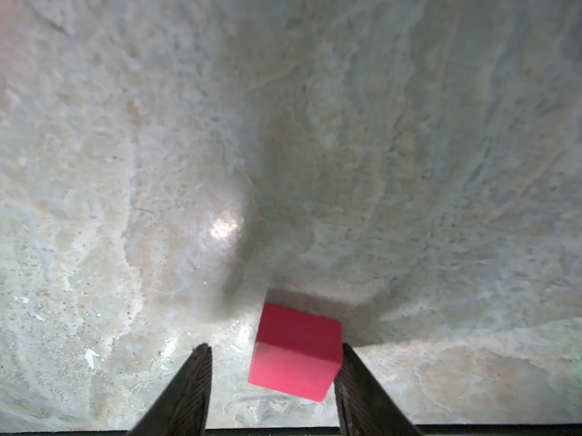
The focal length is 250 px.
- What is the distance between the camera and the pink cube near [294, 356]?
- The pink cube near [294, 356] sits about 0.085m away.
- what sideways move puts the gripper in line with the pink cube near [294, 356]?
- That's 0.007m to the right.
